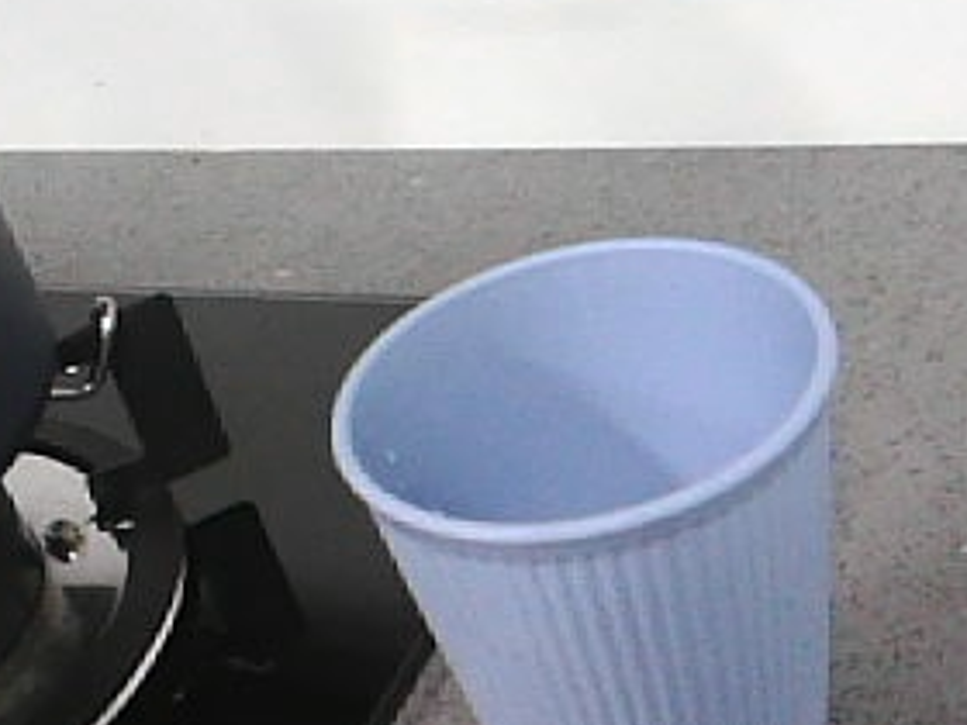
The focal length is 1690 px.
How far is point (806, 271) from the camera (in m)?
0.481
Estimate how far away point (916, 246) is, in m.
0.480
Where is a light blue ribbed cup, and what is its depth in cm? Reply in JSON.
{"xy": [581, 440], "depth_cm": 31.5}
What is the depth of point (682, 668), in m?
0.265
